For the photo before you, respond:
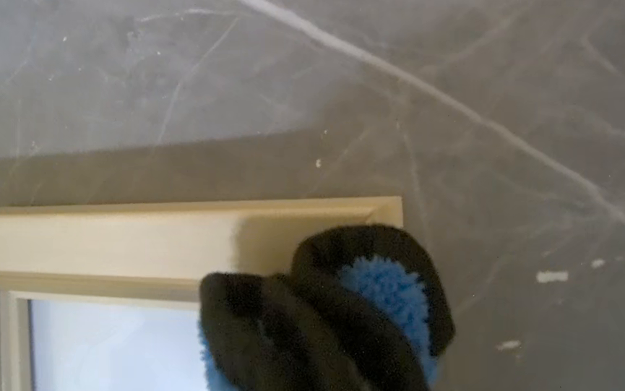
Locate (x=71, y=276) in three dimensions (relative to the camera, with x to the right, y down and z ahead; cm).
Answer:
(-6.8, 2.1, 14.1)

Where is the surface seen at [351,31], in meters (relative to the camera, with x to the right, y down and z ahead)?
(0.010, -0.039, 0.121)

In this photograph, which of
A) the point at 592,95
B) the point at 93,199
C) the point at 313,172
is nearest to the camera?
the point at 592,95

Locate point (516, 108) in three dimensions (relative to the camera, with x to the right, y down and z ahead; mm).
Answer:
(46, -19, 109)

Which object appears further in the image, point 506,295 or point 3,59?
point 3,59

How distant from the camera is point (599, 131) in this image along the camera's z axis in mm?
104

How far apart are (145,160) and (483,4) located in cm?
10.3

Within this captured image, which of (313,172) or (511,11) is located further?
(313,172)

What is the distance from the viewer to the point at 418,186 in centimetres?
11.9

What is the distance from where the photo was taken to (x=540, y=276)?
0.365 feet

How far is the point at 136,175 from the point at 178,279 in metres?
0.04

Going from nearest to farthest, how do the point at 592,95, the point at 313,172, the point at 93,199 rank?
the point at 592,95, the point at 313,172, the point at 93,199

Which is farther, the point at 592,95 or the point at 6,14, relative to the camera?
the point at 6,14

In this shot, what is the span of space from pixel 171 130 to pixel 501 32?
0.306 ft

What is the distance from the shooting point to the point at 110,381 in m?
0.15

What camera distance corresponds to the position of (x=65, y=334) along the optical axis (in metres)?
0.16

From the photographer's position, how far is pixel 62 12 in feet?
0.51

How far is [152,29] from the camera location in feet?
0.47

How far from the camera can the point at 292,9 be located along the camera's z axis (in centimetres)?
12.6

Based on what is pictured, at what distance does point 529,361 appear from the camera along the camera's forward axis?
0.11 meters

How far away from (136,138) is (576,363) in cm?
12.8

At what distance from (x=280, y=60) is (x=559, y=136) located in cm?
7.0
